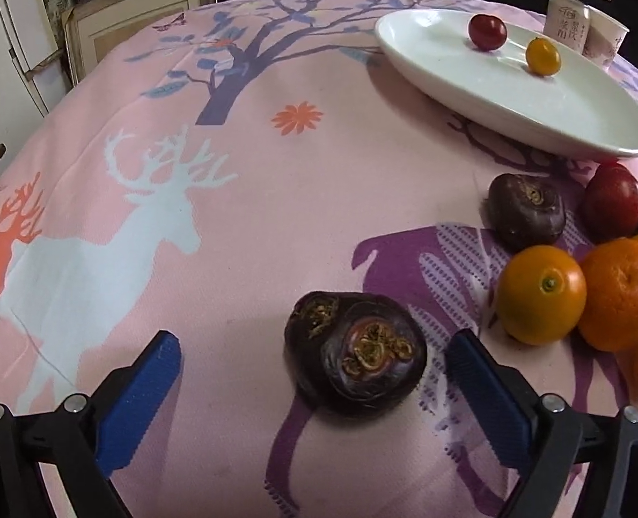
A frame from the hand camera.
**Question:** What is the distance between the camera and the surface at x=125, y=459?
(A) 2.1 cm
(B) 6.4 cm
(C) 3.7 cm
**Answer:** B

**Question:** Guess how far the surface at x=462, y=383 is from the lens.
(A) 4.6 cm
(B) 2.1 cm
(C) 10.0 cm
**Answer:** C

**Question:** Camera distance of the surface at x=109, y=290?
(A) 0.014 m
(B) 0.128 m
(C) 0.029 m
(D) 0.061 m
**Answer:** B

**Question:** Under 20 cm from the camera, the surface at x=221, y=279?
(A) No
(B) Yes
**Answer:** B

